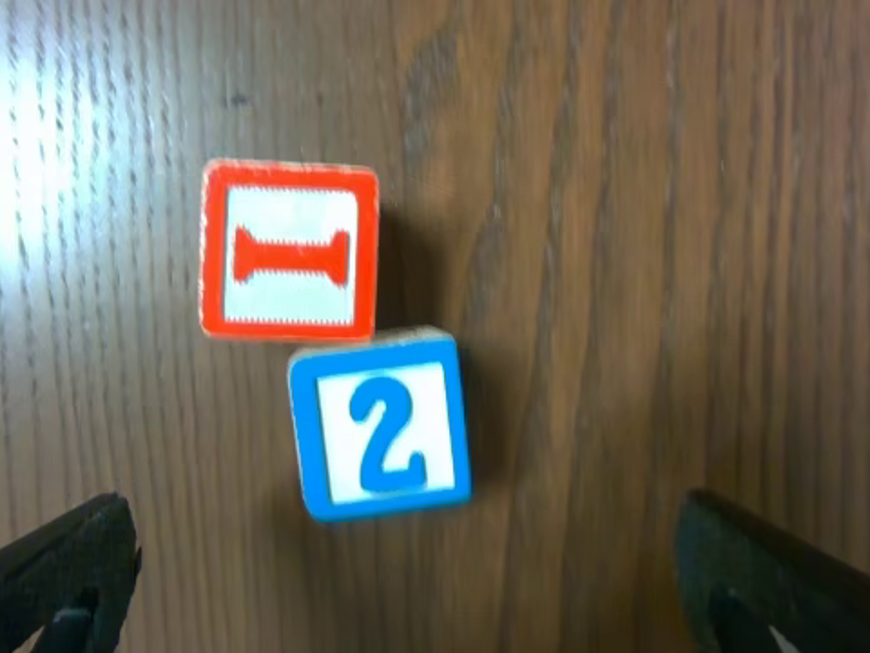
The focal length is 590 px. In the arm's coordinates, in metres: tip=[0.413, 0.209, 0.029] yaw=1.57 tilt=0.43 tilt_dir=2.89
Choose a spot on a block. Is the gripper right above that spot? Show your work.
Block: pixel (376, 390)
Going straight down, the gripper lands at: (387, 521)
Error right in the image ≈ -0.002 m
Error up in the image ≈ 0.024 m
Image right, in the arm's axes = (cos(yaw), sin(yaw)) = (cos(1.57), sin(1.57)) = (0.001, 1.000)
Image up, in the arm's axes = (-sin(yaw), cos(yaw)) = (-1.000, 0.001)
Move = error right × image right + error up × image up = -0.002 × (0.001, 1.000) + 0.024 × (-1.000, 0.001) = (-0.024, -0.002) m
Target = tip + move = (0.413, 0.209) + (-0.024, -0.002) = (0.389, 0.207) m
Length of the move = √((-0.024)² + (-0.002)²) = 0.024 m
Lined up (within 0.02 m)? 0.024 ≥ 0.02, so no
